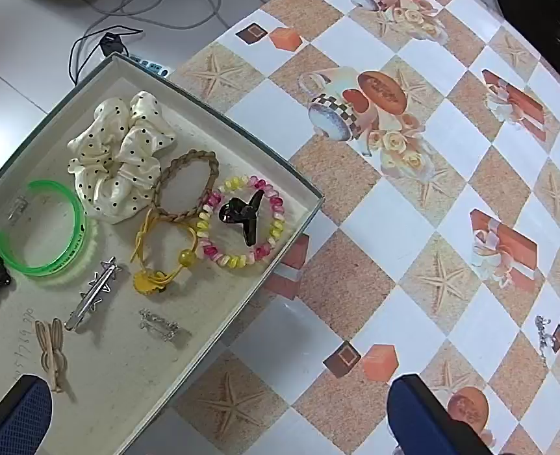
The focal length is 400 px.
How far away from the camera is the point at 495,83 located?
1.282ft

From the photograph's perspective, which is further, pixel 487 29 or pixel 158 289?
pixel 487 29

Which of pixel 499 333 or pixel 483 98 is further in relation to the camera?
pixel 483 98

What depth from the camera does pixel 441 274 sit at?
325 mm

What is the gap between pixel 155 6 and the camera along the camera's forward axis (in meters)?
1.00

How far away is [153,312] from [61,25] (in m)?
1.10

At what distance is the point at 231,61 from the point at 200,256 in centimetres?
18.2

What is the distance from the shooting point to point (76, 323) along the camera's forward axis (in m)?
0.26

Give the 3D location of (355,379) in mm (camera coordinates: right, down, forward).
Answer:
(61, 116, 292)

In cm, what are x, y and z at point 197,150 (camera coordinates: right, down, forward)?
(-6.5, -6.3, 31.4)

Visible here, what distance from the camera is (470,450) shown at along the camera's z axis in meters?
0.07

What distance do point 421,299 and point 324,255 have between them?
0.09m

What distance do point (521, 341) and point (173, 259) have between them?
0.33 metres

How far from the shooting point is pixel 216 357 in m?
0.28

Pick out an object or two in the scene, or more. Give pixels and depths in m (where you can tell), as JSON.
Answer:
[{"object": "beaded bracelet", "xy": [242, 229]}, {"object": "beige clip", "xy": [50, 352], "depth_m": 0.250}, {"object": "polka-dot scrunchie", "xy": [119, 164], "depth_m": 0.281}, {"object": "table", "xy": [424, 226], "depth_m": 0.333}, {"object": "green bangle", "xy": [47, 232]}, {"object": "silver barrette", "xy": [93, 294], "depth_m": 0.262}]

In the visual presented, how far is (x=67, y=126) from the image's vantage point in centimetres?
29.6

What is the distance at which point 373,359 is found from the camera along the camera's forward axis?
0.978 ft

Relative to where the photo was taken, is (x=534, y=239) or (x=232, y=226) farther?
(x=534, y=239)
